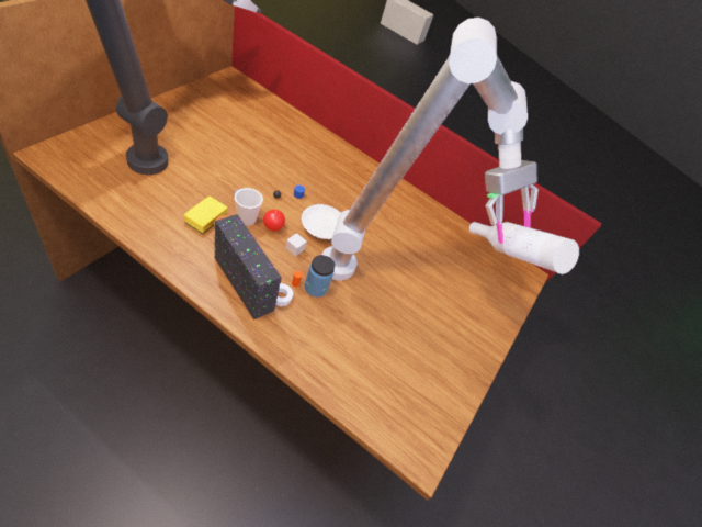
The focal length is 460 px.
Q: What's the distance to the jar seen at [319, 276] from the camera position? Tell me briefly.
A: Roughly 1.18m.
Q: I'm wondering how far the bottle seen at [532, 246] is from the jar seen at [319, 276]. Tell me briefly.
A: roughly 0.51m
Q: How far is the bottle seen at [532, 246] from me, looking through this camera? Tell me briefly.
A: It's roughly 1.03m from the lens.
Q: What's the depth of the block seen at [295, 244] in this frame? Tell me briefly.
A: 1.30m or so.
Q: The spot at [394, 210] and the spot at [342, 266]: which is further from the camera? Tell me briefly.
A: The spot at [394, 210] is the farther one.
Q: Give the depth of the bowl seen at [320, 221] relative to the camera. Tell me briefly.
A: Around 1.43m.
